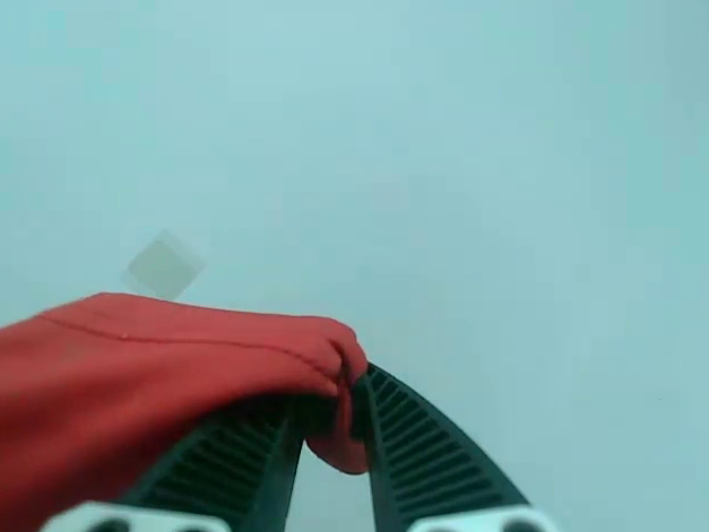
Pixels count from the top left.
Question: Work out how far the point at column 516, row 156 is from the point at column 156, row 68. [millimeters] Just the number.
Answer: 290

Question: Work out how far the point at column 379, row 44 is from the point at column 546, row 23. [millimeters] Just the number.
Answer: 113

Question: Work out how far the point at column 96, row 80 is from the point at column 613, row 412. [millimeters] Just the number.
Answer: 464

